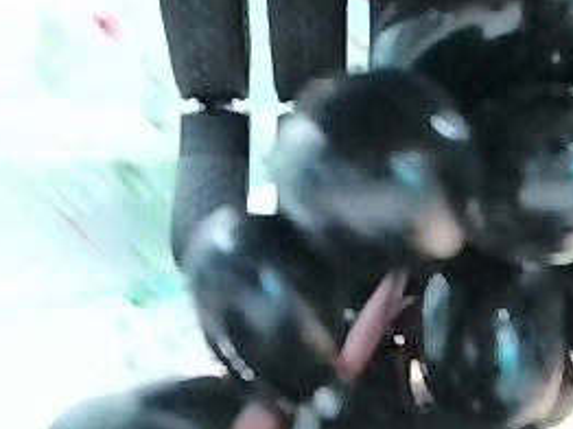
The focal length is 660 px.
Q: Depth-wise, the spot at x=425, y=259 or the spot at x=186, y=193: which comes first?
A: the spot at x=425, y=259
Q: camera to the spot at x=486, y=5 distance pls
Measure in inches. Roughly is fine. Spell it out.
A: three inches
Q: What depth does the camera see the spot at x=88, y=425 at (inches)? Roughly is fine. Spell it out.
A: four inches
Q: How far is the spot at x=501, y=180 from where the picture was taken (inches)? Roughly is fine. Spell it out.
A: three inches
